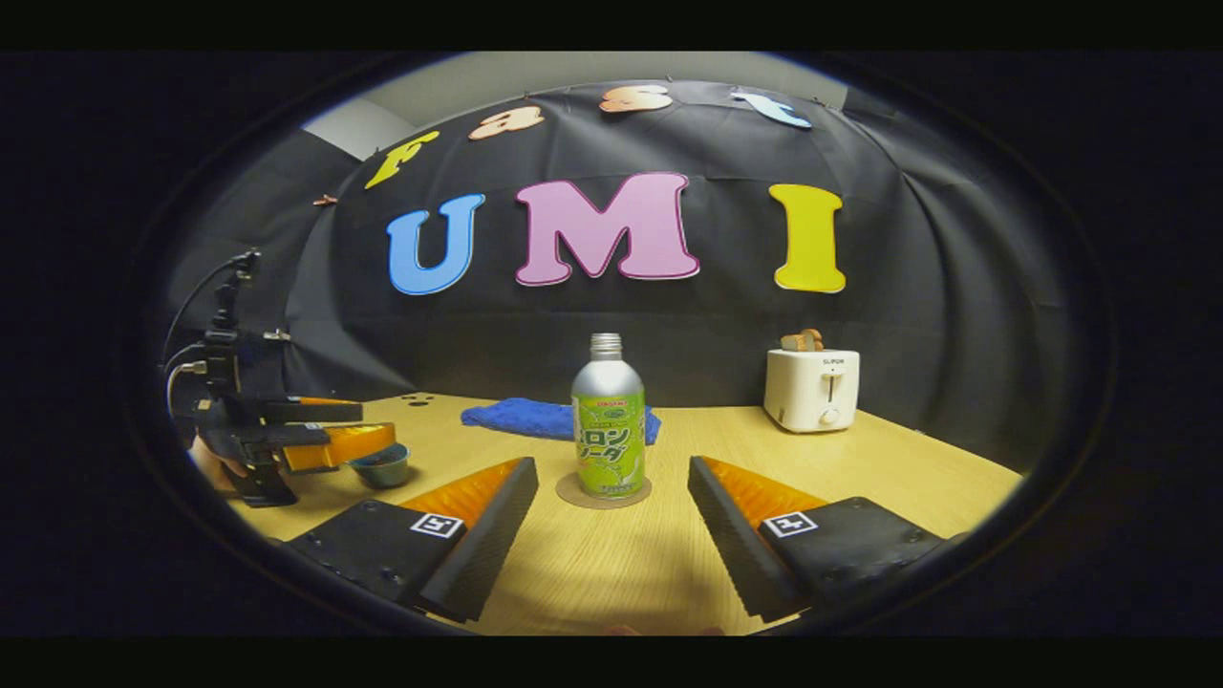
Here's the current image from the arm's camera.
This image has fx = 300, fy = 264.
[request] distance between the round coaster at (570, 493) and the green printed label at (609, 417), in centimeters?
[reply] about 11.8 centimeters
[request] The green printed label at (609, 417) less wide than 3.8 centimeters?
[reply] nope
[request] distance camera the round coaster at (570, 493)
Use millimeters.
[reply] about 287 millimeters
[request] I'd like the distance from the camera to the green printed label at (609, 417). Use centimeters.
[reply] about 25.6 centimeters
